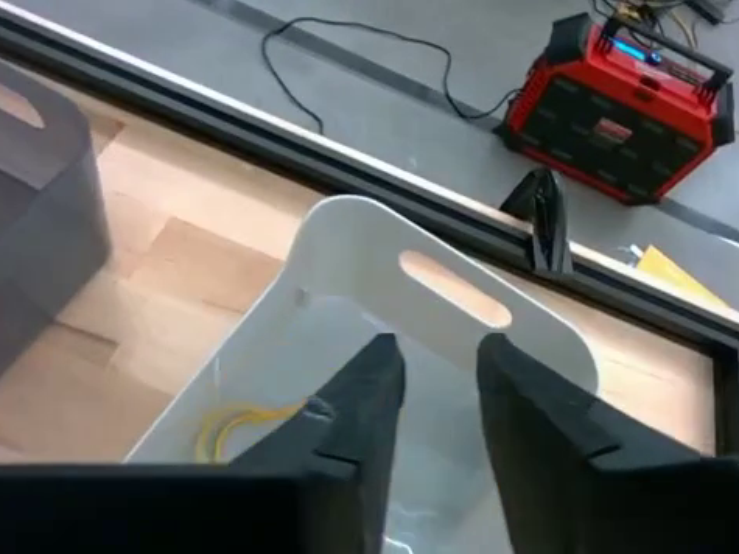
Prompt: How much distance separates the camera from the spot at pixel <736, 410>? [millimeters]
Response: 287 mm

Prompt: Depth reading at the spot at pixel <582, 154>? [millimeters]
Response: 1460 mm

Prompt: Need to know if the spot at pixel <423, 241> is further from the camera than the spot at pixel <635, 143>. Answer yes or no.
Response: No

